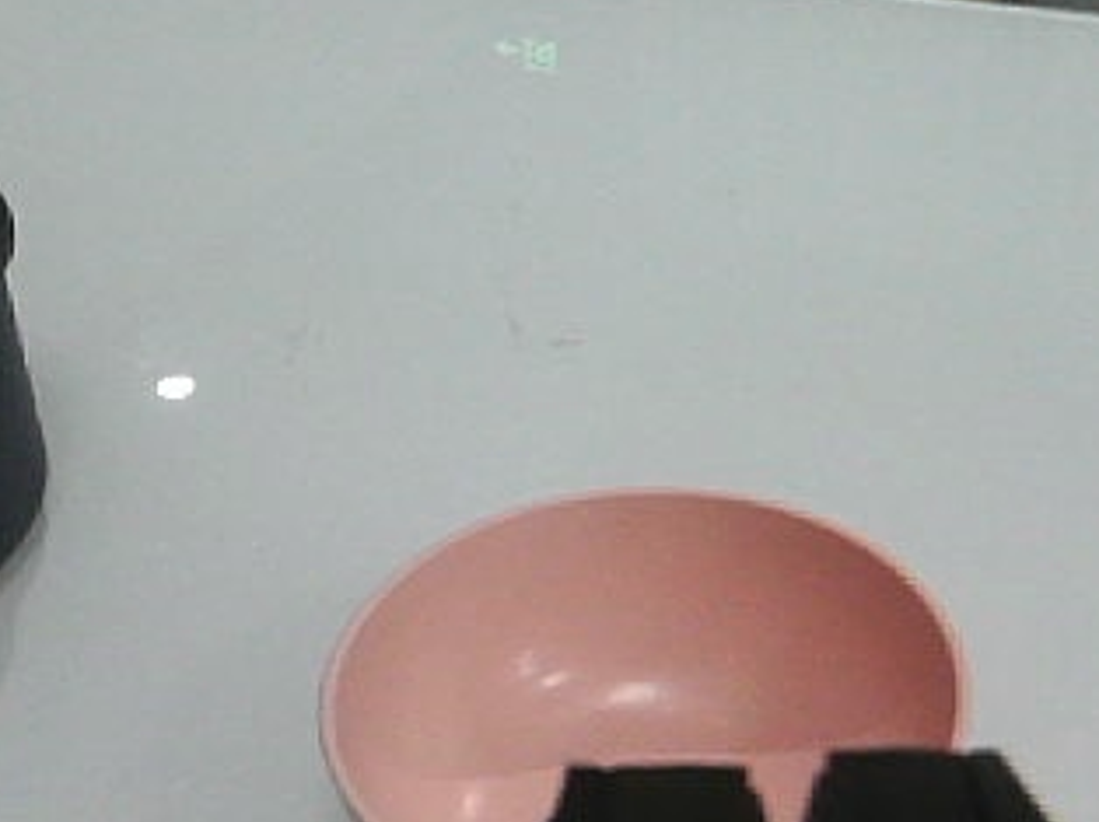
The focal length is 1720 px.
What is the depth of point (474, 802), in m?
0.382
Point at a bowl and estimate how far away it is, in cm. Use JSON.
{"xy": [652, 624], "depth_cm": 41.0}
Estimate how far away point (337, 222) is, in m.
0.657
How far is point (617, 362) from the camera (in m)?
0.574
